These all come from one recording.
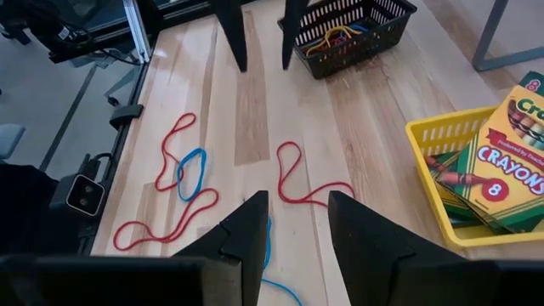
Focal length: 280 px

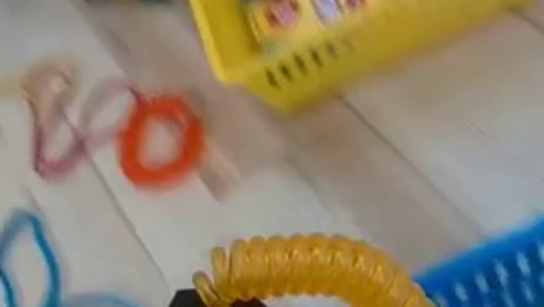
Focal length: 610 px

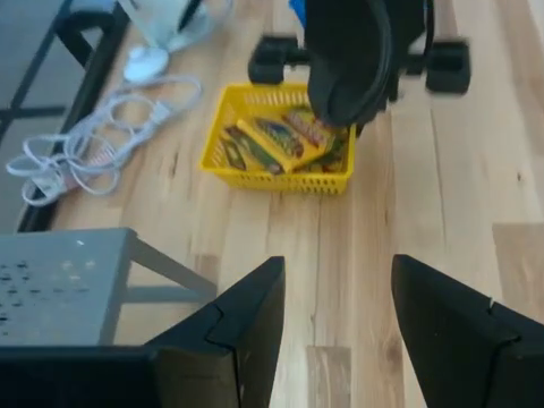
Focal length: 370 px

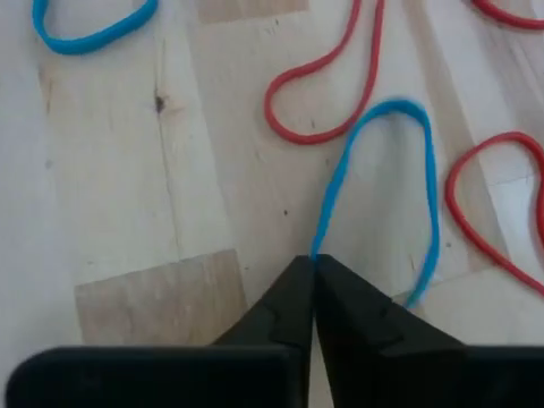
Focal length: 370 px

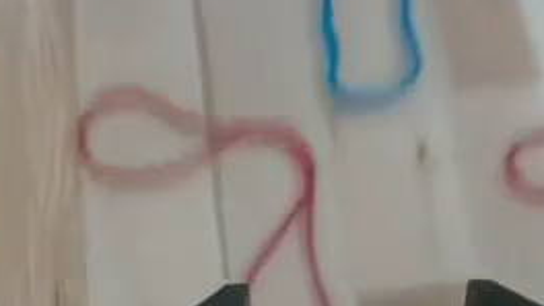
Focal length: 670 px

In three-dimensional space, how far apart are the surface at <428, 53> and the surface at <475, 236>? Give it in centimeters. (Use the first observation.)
Roughly 25 centimetres in a straight line.
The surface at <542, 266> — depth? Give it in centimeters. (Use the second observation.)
About 22 centimetres.
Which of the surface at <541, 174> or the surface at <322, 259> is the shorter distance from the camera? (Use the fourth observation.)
I'd say the surface at <322, 259>.
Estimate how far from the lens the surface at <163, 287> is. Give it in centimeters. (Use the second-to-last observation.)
About 10 centimetres from the camera.
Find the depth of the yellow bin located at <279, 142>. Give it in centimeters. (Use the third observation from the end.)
Estimated at 37 centimetres.
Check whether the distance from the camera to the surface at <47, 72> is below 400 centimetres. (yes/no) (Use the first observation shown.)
yes
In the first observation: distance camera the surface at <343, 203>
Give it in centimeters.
It's roughly 9 centimetres from the lens.
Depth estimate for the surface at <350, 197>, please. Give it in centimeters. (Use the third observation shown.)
The depth is 38 centimetres.
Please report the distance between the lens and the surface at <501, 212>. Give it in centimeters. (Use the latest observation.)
Roughly 24 centimetres.
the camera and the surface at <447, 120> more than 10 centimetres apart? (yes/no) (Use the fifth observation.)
yes
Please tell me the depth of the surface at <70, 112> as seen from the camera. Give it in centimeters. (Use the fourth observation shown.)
The depth is 11 centimetres.
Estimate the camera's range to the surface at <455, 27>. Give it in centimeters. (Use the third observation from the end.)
It's 44 centimetres away.
